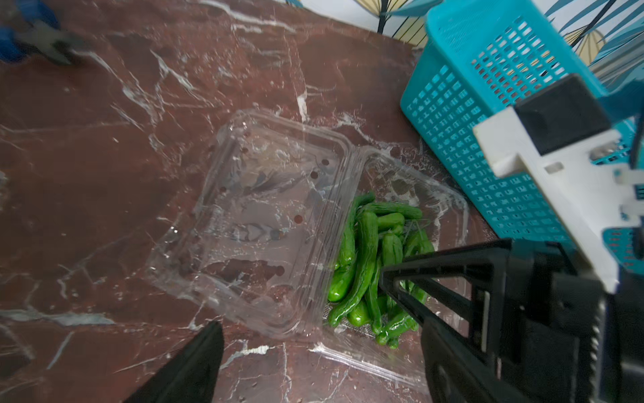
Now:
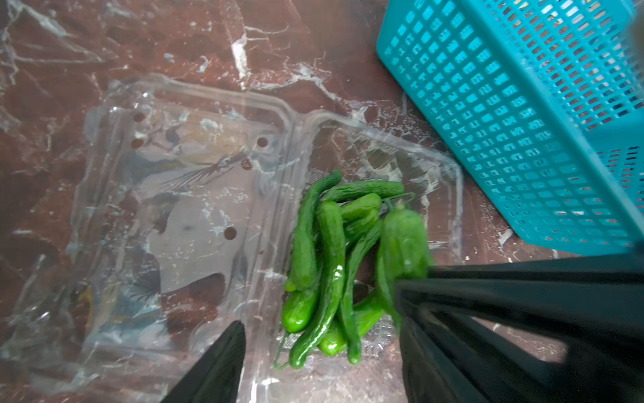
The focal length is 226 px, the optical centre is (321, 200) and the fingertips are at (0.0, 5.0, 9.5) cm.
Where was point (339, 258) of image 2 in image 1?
[372, 252]
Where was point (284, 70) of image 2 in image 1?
[332, 117]
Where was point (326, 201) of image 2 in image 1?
[365, 211]
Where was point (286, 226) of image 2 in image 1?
[332, 232]
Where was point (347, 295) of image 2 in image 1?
[374, 283]
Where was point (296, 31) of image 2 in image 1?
[341, 89]
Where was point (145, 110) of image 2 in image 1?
[240, 141]
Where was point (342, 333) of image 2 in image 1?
[367, 311]
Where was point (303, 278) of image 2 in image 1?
[346, 259]
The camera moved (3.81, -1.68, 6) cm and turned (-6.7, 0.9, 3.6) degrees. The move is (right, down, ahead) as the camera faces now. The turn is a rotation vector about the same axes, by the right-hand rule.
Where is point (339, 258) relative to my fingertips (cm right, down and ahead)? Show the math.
In image 1: (372, 252)
Lens distortion: small
Corrected for the turn = (372, 252) rotated by (6.7, -0.9, -3.6) degrees = (370, 222)
Parallax in y = 222 - 258 = -36 px
Pixels from centre = 222 - 200 = 22 px
Depth = (focal length × move down - pixels from centre × move ahead) / parallax = (226 × (-1.68) - 22 × 6) / (-36) = (-379.68 - 132) / (-36) = -511.68 / (-36) = 14.2 cm
Right of the camera ≈ 1.2 cm
Down from the camera ≈ 3.4 cm
From the fingertips = (right, down, depth) - fingertips = (1.2, 3.4, 14.2) - (0.0, 5.0, 9.5) = (1.2, -1.6, 4.7) cm
Between the fingers? no
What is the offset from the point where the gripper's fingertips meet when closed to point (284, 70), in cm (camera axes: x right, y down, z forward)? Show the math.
In image 1: (332, 117)
Lens distortion: small
Corrected for the turn = (332, 117) rotated by (6.7, -0.9, -3.6) degrees = (323, 85)
Parallax in x = 323 - 284 = 39 px
Pixels from centre = 323 - 321 = 2 px
Depth = (focal length × move right - pixels from centre × move ahead) / parallax = (226 × 3.81 - 2 × 6) / 39 = (861.06 - 12) / 39 = 849.06 / 39 = 21.8 cm
Right of the camera ≈ -3.5 cm
Down from the camera ≈ -11.8 cm
From the fingertips = (right, down, depth) - fingertips = (-3.5, -11.8, 21.8) - (0.0, 5.0, 9.5) = (-3.5, -16.8, 12.3) cm
Between the fingers? no
